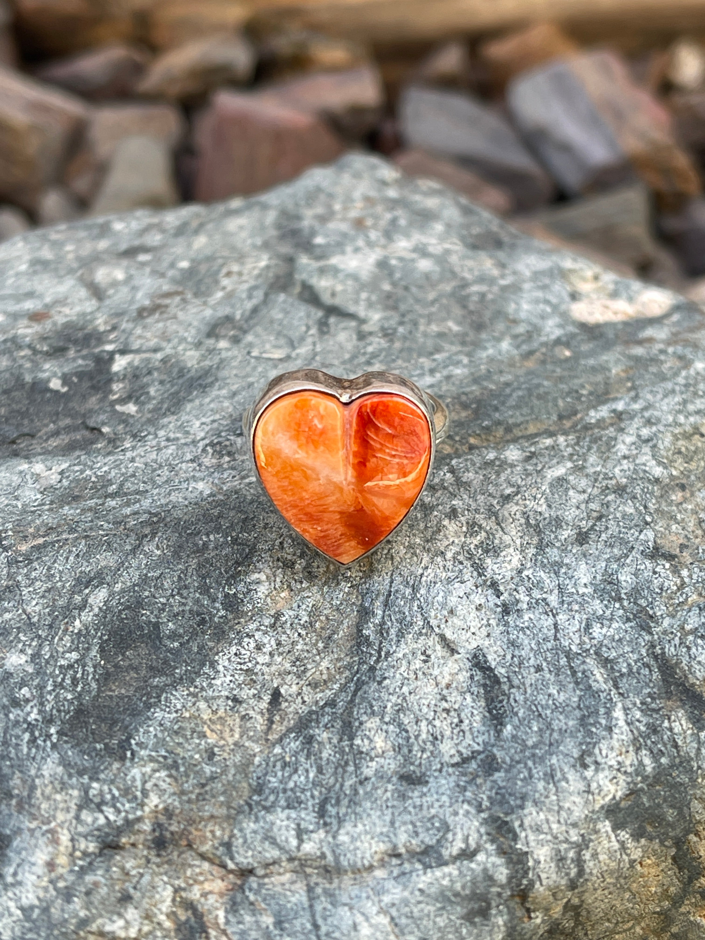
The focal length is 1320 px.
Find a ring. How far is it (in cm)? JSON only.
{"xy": [344, 455], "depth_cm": 13.0}
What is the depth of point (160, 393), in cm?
15.6
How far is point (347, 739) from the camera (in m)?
0.127
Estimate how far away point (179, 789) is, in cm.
12.4
